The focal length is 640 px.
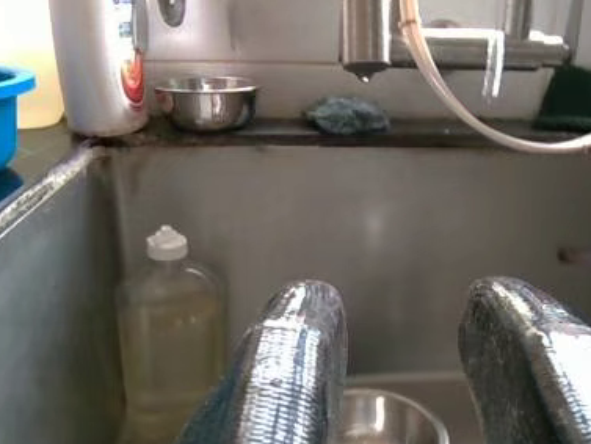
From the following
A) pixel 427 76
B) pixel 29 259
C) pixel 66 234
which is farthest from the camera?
pixel 427 76

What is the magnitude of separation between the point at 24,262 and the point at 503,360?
1.064 ft

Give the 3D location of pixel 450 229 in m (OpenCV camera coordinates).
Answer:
(0.134, 0.006, 0.526)

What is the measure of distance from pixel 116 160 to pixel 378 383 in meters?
0.29

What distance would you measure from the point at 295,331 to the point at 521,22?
481mm

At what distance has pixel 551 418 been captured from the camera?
6.0 centimetres

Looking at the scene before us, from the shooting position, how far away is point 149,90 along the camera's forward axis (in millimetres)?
536

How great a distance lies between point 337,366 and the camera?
0.08 metres

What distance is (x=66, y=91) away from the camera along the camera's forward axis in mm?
486

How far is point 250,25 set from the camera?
531mm

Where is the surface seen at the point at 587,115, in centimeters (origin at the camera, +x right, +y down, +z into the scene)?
(25.9, -9.6, 53.4)

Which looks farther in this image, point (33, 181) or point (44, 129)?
point (44, 129)

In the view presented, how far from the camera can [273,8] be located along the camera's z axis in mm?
525

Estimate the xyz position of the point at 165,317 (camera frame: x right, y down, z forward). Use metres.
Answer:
(-0.099, 0.073, 0.488)

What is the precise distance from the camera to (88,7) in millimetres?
464

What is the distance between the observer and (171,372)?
1.657ft

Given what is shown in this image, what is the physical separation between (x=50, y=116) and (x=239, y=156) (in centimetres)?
15.2

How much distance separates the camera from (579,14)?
49.7 centimetres

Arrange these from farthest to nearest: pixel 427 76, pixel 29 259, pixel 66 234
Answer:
pixel 427 76, pixel 66 234, pixel 29 259

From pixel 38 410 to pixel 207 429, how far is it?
33.3 cm

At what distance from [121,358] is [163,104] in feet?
0.67

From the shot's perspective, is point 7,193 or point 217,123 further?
point 217,123

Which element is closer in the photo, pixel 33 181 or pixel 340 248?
pixel 33 181
